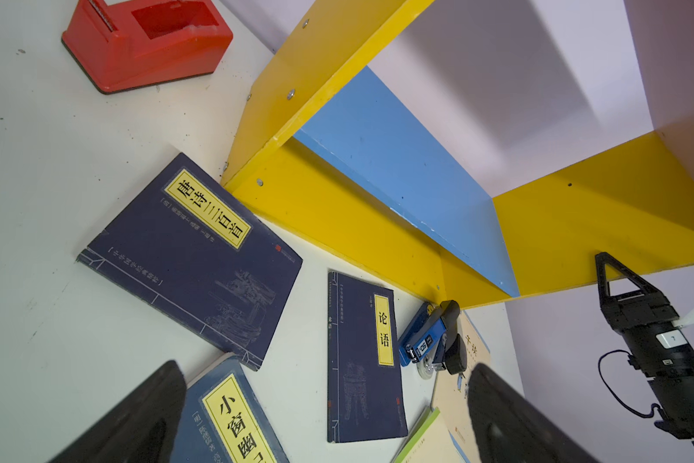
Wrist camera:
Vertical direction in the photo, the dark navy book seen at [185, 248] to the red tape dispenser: up.
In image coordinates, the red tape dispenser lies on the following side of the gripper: left.
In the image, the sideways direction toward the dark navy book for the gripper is left.
